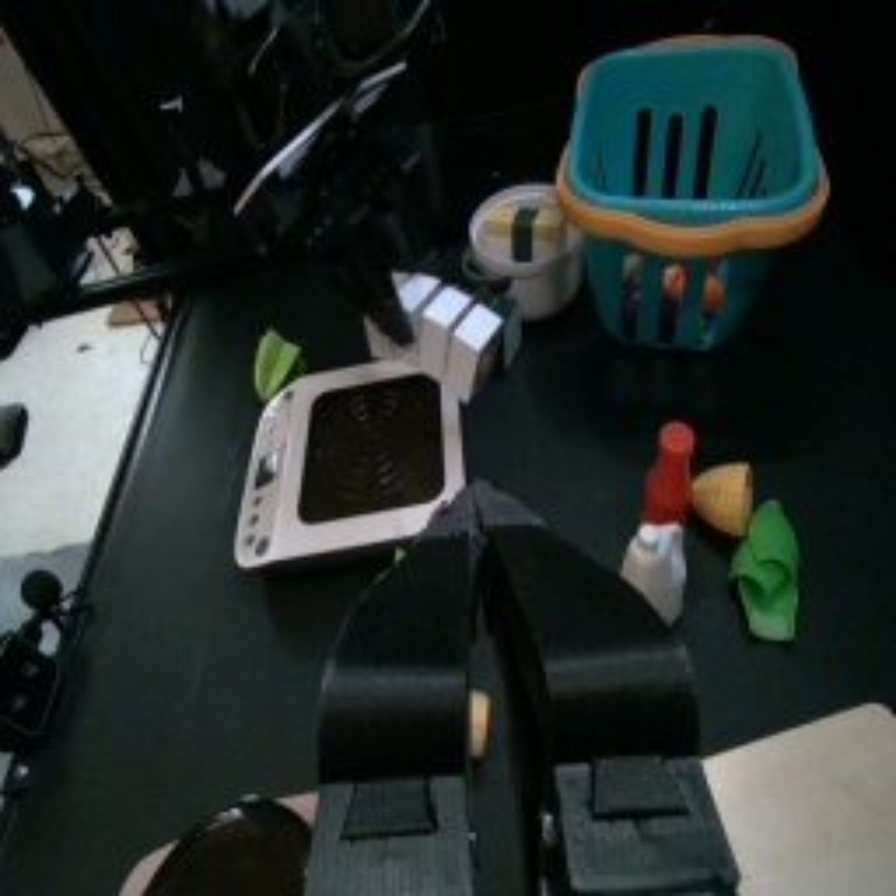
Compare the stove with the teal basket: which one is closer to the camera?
The stove.
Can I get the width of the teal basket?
17.4 cm.
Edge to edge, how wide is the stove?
16.6 cm.
